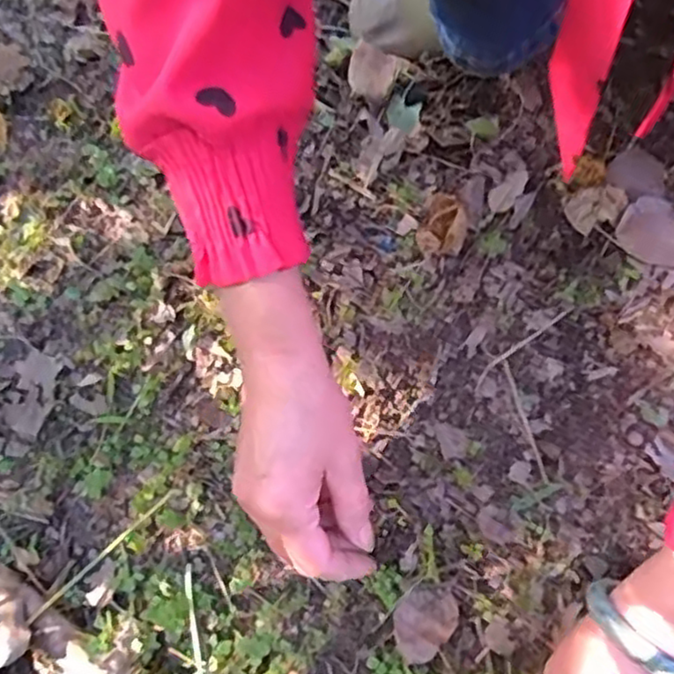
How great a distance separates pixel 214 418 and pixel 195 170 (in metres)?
0.194

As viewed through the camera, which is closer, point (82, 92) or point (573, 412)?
point (573, 412)

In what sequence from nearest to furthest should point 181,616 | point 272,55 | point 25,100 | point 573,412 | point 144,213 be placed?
point 272,55
point 181,616
point 573,412
point 144,213
point 25,100

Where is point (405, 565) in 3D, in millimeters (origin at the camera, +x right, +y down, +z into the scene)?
(44, 144, 439)

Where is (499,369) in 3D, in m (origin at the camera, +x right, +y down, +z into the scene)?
(0.113, 0.023, 0.479)

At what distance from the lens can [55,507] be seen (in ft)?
1.513

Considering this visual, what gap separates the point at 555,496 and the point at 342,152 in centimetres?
29.4

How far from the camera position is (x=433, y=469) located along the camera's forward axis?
1.474 ft

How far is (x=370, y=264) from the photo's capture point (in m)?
0.501

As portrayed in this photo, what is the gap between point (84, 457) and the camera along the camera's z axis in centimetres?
48.0

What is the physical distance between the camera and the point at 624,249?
0.488 m

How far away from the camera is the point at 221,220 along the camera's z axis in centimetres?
33.5

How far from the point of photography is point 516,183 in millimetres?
506

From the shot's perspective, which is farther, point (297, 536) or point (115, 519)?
point (115, 519)

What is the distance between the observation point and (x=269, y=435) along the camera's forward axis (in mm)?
350

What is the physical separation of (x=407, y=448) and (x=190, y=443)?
0.473 ft

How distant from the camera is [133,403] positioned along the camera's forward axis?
1.572 ft

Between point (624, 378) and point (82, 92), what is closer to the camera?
point (624, 378)

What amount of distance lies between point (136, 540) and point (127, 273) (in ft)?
0.600

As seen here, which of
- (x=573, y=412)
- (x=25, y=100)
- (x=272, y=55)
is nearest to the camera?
(x=272, y=55)

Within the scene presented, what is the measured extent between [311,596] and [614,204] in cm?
34.1

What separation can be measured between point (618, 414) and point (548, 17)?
0.276m

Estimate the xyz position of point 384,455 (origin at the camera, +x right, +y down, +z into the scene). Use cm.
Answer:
(3.2, 7.9, 46.7)
